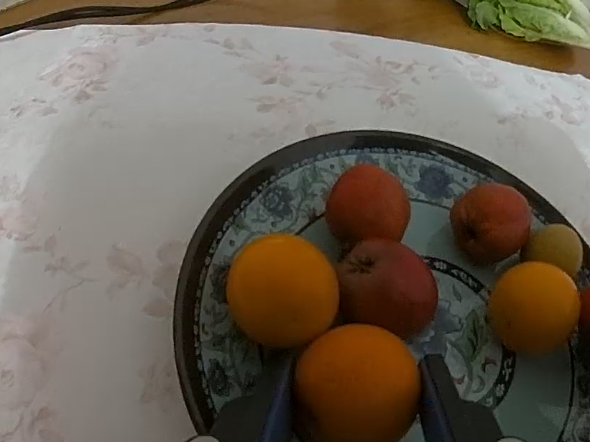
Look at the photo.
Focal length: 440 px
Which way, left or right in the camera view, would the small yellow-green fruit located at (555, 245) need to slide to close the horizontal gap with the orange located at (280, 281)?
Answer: left
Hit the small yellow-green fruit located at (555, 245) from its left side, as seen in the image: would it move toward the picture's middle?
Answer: no
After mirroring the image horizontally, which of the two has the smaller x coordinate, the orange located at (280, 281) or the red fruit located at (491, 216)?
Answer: the red fruit
